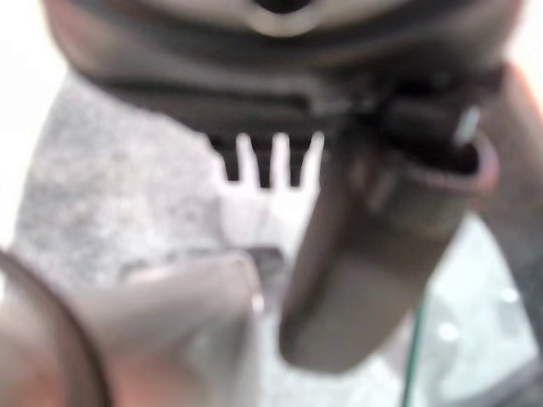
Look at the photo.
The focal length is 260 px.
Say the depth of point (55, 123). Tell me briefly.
The camera is separated from point (55, 123) by 48 centimetres.
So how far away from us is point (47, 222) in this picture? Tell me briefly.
Point (47, 222) has a depth from the camera of 45 centimetres.
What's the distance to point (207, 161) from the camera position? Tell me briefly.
The range from the camera to point (207, 161) is 51 centimetres.
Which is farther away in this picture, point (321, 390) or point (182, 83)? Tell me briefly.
Between point (321, 390) and point (182, 83), the one lying at greater depth is point (321, 390).
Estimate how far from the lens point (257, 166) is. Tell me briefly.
The estimated depth of point (257, 166) from the camera is 17 centimetres.
